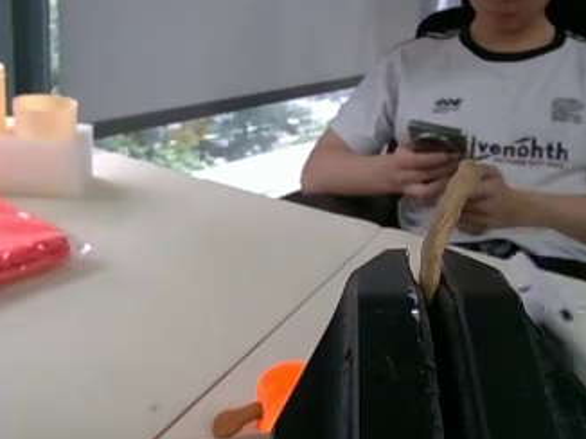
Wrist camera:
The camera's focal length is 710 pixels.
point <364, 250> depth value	0.696 meters
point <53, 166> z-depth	0.709 meters
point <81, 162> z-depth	0.736 meters
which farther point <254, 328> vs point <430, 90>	point <430, 90>
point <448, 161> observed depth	0.934 meters
